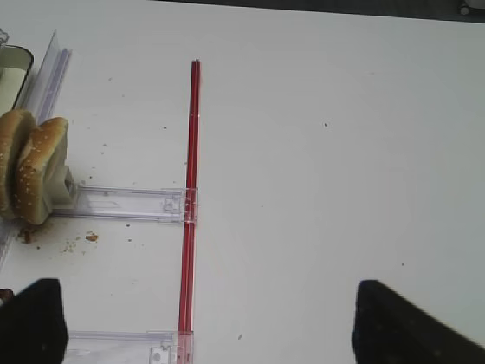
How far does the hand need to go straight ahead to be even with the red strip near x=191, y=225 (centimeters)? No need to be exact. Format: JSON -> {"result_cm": 26}
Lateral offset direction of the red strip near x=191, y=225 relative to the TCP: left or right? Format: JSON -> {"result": "left"}
